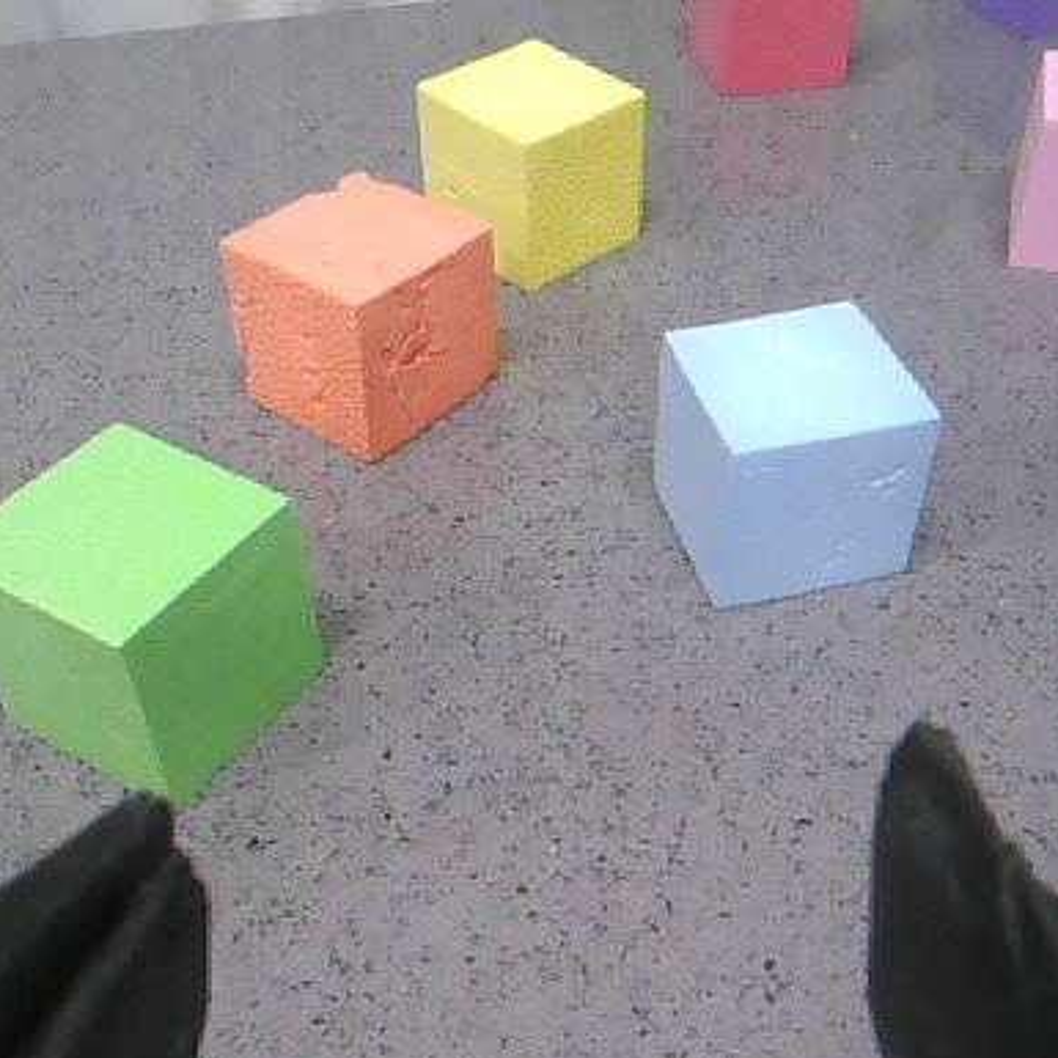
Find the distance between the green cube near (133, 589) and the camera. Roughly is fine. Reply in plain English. The z-distance from the camera to the green cube near (133, 589) is 309 mm.
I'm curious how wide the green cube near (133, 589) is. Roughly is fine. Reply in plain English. To fit around the green cube near (133, 589), the fingers should spread 90 mm.
